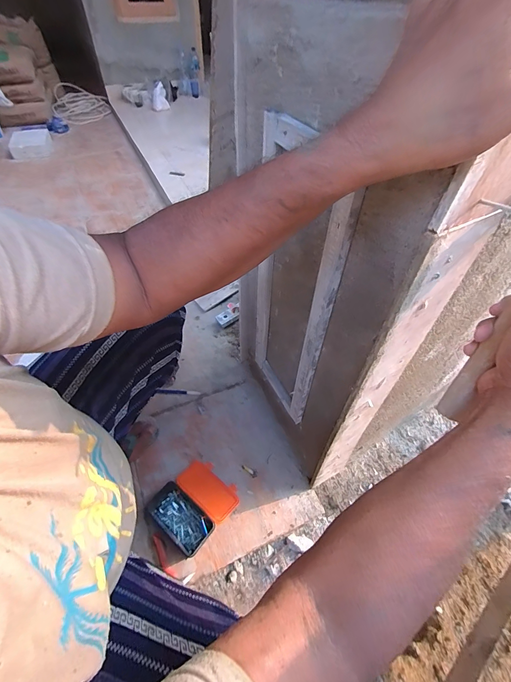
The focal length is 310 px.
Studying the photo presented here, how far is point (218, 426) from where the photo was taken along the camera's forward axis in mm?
836

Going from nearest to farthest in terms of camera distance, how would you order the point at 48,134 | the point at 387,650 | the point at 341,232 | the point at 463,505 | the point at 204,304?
the point at 387,650 → the point at 463,505 → the point at 341,232 → the point at 204,304 → the point at 48,134

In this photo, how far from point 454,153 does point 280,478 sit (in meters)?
0.737

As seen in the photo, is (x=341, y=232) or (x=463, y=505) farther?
(x=341, y=232)

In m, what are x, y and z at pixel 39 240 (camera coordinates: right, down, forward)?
(-0.168, -0.078, 0.244)

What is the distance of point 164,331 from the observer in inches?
22.54

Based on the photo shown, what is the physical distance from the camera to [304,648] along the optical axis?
8.81 inches

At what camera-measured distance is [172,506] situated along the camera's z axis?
696 millimetres

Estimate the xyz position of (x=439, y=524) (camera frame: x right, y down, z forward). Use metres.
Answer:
(0.147, 0.146, 0.250)

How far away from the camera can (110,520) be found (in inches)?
14.17

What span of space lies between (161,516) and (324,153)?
29.41 inches

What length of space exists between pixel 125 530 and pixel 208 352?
620mm

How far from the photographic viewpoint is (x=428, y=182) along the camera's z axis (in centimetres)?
26.0

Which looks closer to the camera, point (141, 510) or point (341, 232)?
point (341, 232)

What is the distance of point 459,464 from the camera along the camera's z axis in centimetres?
26.4

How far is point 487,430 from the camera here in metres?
0.269

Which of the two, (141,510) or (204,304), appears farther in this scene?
(204,304)

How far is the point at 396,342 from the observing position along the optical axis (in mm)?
378

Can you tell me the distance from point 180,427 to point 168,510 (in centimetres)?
19.9

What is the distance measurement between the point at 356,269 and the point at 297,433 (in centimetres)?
45.9

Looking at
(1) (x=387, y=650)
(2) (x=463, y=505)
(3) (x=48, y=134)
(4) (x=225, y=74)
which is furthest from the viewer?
(3) (x=48, y=134)

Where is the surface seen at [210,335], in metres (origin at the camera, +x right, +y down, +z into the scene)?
(-0.151, -0.019, 1.042)

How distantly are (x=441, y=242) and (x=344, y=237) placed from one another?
4.42 inches
